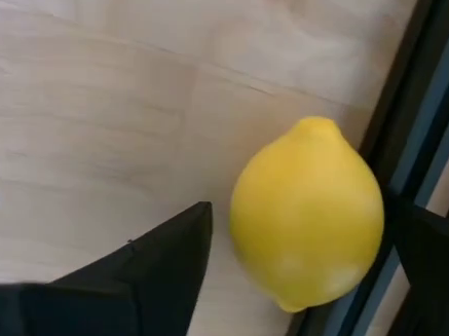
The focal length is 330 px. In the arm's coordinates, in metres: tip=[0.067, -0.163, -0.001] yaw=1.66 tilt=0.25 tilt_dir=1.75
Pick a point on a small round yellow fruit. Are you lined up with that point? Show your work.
Small round yellow fruit: pixel (308, 213)
Going straight down, the gripper lands at: (301, 213)
Error right in the image ~ -0.005 m (measured parallel to the ground, though from here the point appears right of the landing spot)
Error up in the image ~ 0.012 m
Image right, in the arm's axes = (cos(yaw), sin(yaw)) = (cos(1.66), sin(1.66)) = (-0.089, 0.996)
Image up, in the arm's axes = (-sin(yaw), cos(yaw)) = (-0.996, -0.089)
Move = error right * image right + error up * image up = -0.005 * (-0.089, 0.996) + 0.012 * (-0.996, -0.089) = (-0.012, -0.006) m
Target = tip + move = (0.067, -0.163) + (-0.012, -0.006) = (0.055, -0.169) m
Distance to move = sqrt((-0.012)**2 + (-0.006)**2) = 0.013 m
Lined up (within 0.02 m)? 0.013 < 0.02, so yes
